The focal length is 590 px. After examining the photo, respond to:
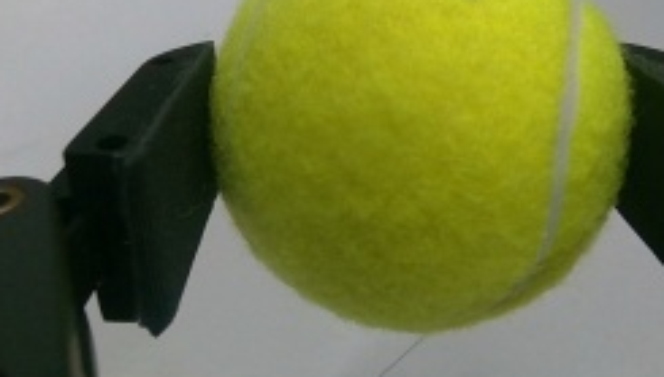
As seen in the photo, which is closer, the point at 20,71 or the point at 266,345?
the point at 266,345

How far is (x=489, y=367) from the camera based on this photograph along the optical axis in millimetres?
214

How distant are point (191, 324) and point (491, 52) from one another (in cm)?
17.8

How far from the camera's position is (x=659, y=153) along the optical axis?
3.44 inches

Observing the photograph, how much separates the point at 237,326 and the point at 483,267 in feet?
0.529

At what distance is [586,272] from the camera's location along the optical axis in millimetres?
238

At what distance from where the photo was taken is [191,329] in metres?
0.213

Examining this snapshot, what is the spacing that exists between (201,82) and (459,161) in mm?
50

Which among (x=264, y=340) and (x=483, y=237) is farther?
(x=264, y=340)

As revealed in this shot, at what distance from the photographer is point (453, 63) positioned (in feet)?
0.197

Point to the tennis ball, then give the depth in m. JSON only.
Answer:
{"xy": [418, 115], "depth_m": 0.060}

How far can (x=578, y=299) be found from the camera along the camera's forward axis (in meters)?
0.231

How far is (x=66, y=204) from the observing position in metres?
0.080

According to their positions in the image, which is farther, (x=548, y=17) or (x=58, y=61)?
(x=58, y=61)

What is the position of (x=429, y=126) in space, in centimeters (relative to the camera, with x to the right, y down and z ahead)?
(1.0, -0.7, 6.0)

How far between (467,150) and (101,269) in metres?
0.051

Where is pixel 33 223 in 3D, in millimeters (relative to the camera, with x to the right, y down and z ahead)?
(-35, 4, 72)

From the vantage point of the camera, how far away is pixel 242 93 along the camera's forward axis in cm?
7.2
